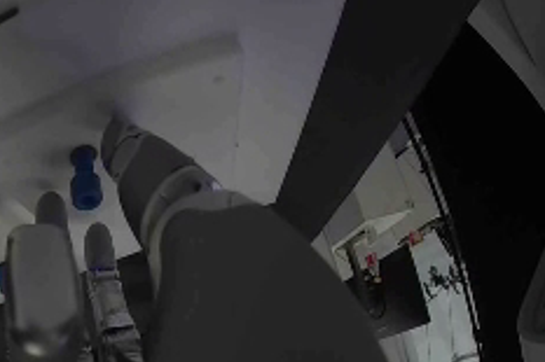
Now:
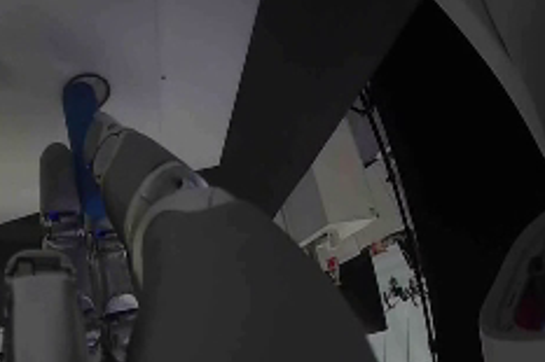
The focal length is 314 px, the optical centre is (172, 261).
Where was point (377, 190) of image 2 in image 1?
[411, 179]
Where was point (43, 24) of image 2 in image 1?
[144, 123]
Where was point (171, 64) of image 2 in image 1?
[244, 135]
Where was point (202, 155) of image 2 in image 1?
[260, 196]
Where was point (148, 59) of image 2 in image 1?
[228, 137]
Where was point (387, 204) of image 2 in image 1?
[421, 193]
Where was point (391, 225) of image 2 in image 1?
[427, 213]
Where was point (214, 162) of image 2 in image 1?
[270, 201]
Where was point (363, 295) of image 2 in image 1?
[404, 289]
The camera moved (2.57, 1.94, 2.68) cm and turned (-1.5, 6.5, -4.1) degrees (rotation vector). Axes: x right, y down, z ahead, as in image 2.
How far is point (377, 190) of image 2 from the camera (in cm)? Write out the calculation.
Same point in image 1: (411, 179)
Lens distortion: too large to triangulate
Depth by eye ≈ 227.8 cm
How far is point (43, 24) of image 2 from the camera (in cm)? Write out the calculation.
Same point in image 1: (144, 123)
Lens distortion: too large to triangulate
Depth by eye ≈ 9.9 cm
